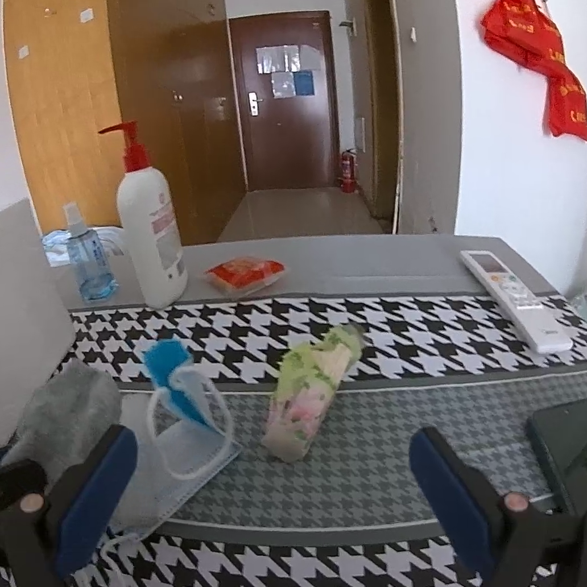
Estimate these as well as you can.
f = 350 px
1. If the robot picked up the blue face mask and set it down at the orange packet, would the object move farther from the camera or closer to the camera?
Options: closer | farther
farther
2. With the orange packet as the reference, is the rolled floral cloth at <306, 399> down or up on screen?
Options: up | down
down
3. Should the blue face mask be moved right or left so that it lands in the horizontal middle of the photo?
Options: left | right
right
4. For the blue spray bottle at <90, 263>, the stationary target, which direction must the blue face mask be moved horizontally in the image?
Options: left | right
left
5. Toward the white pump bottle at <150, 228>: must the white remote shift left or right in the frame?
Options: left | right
left
